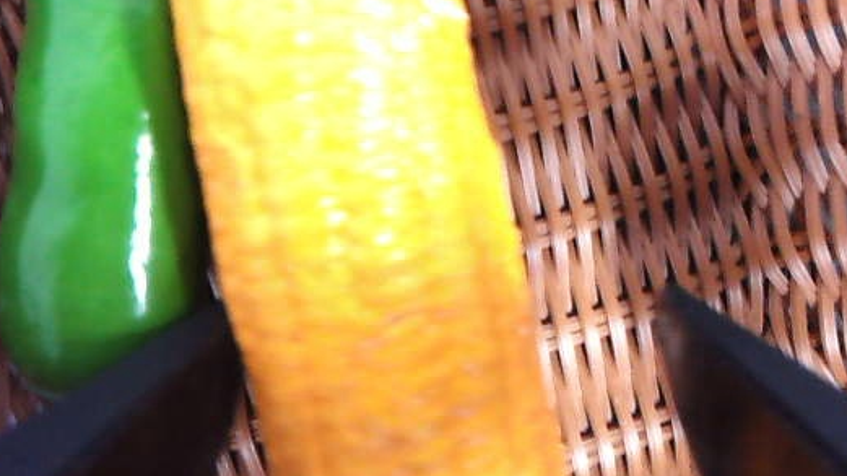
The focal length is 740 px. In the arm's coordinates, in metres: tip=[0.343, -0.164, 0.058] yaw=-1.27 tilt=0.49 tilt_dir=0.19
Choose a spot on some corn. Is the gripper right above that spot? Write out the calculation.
Corn: at (364, 229)
Spot straight below the gripper: (462, 308)
Gap right in the picture ≈ -0.015 m
Gap up in the picture ≈ 0.014 m
Picture right, in the arm's axes = (cos(yaw), sin(yaw)) = (cos(-1.27), sin(-1.27)) = (0.296, -0.955)
Picture up, in the arm's axes = (-sin(yaw), cos(yaw)) = (0.955, 0.296)
Move = gap right · picture right + gap up · picture up = -0.015 · (0.296, -0.955) + 0.014 · (0.955, 0.296) = (0.009, 0.018) m
Target = tip + move = (0.343, -0.164) + (0.009, 0.018) = (0.352, -0.146) m
Distance to move = √(0.009² + 0.018²) = 0.02012 m
Lined up (within 0.02 m)? 0.02012 ≥ 0.02, so no
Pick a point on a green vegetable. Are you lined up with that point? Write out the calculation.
Green vegetable: at (88, 65)
Spot straight below the gripper: (462, 308)
Gap right in the picture ≈ -0.056 m
Gap up in the picture ≈ 0.038 m
Picture right, in the arm's axes = (cos(yaw), sin(yaw)) = (cos(-1.27), sin(-1.27)) = (0.296, -0.955)
Picture up, in the arm's axes = (-sin(yaw), cos(yaw)) = (0.955, 0.296)
Move = gap right · picture right + gap up · picture up = -0.056 · (0.296, -0.955) + 0.038 · (0.955, 0.296) = (0.020, 0.065) m
Target = tip + move = (0.343, -0.164) + (0.020, 0.065) = (0.363, -0.099) m
Distance to move = √(0.020² + 0.065²) = 0.068 m
Lined up (within 0.02 m)? 0.068 ≥ 0.02, so no
